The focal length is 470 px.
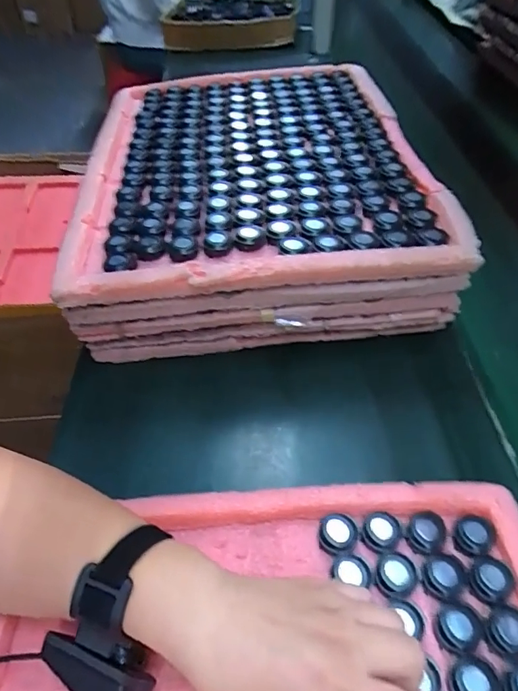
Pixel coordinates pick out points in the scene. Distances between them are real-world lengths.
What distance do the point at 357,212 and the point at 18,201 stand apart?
79.1 centimetres

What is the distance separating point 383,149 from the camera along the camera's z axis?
55.2cm

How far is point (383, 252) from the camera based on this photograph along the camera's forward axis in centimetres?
41.2

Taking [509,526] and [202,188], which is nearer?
[509,526]

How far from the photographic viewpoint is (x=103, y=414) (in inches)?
22.18

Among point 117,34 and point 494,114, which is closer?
point 494,114

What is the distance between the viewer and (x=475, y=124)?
107.6 centimetres

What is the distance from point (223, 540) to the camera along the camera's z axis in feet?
1.171

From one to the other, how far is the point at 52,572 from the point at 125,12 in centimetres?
224.3

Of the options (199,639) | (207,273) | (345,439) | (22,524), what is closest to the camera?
(199,639)

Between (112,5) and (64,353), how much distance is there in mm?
1898

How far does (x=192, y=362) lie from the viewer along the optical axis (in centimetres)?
51.2

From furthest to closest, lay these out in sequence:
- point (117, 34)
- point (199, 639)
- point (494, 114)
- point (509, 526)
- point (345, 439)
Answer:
point (117, 34) > point (494, 114) > point (345, 439) > point (509, 526) > point (199, 639)

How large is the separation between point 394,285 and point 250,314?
0.134m

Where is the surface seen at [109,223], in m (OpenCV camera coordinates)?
(-0.151, -0.124, 0.480)

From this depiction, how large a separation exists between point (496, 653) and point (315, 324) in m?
0.294

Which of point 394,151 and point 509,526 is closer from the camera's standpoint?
point 509,526

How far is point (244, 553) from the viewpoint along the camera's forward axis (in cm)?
35.2

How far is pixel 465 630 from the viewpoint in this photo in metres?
0.297

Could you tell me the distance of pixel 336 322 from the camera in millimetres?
475

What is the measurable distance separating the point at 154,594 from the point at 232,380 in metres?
0.271

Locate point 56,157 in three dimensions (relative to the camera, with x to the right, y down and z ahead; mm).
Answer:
(-433, -402, 1014)

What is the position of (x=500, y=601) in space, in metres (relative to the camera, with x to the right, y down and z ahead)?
(0.159, 0.168, 0.311)
